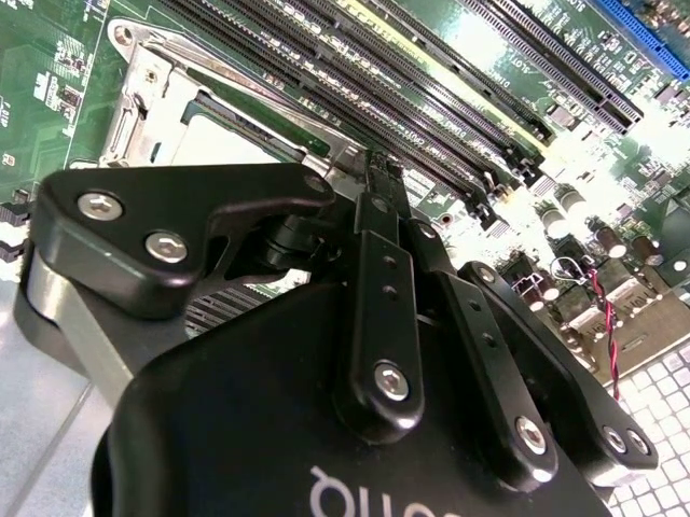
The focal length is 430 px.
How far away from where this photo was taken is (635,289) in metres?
0.167

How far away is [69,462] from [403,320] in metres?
0.146

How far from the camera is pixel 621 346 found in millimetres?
172

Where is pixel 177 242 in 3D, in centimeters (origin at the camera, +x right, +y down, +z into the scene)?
(-3.0, -0.3, 7.7)

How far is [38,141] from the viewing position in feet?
0.513

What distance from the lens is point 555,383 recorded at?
0.102 metres

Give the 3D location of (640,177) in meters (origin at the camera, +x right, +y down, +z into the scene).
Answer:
(0.110, -0.030, 0.156)

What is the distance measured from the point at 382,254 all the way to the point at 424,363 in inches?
1.05

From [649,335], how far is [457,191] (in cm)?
9.4

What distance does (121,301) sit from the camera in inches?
2.83

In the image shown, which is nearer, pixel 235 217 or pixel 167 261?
pixel 167 261

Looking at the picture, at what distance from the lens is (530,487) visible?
0.070 m

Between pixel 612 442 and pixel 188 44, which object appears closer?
pixel 612 442

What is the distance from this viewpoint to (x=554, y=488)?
0.247 feet

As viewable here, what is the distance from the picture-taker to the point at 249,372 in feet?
0.217

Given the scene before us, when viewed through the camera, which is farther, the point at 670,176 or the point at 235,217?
the point at 670,176

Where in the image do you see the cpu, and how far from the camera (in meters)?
(231, 139), 0.146 meters

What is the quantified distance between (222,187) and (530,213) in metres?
0.123
